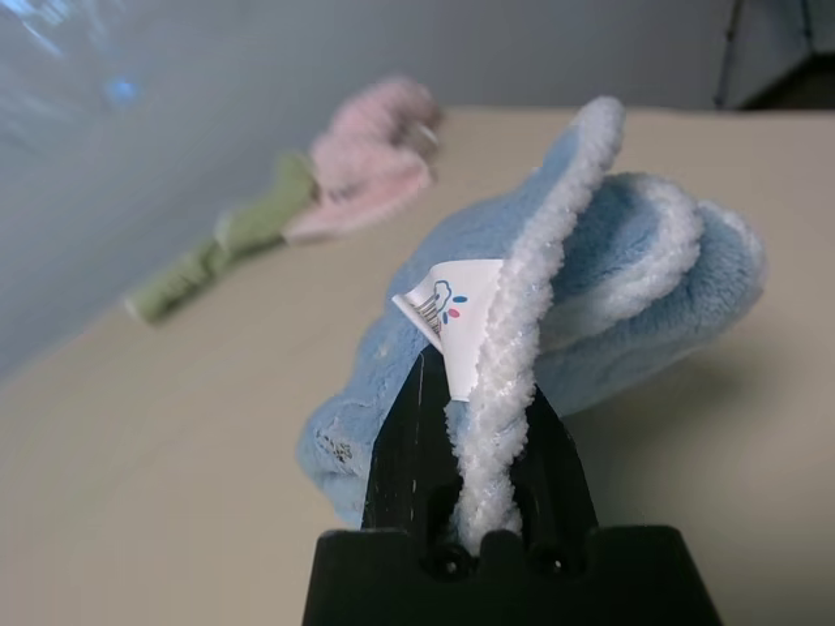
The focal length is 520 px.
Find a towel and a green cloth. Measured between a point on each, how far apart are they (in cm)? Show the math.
Towel: pixel (625, 294), depth ≈ 10.9 cm
Green cloth: pixel (214, 254), depth ≈ 64.3 cm
Difference in the image plane ≈ 29.9 cm
Depth difference = 64.3 - 10.9 = 53.4 cm
Distance = √(difference in the image plane² + depth difference²) = √(29.9² + 53.4²) = 61.2 cm
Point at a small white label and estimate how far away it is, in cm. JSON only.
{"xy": [449, 307], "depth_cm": 11.3}
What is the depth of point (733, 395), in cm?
19.2
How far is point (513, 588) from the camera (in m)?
0.060
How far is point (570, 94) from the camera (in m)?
1.352
